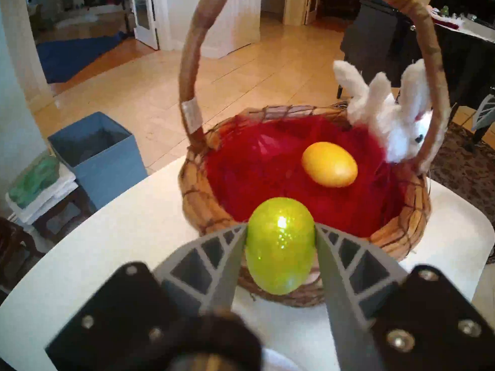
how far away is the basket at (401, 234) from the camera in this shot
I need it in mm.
180
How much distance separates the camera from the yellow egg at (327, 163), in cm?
21.6
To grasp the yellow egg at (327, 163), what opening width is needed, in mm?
53
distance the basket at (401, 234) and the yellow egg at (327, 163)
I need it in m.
0.082
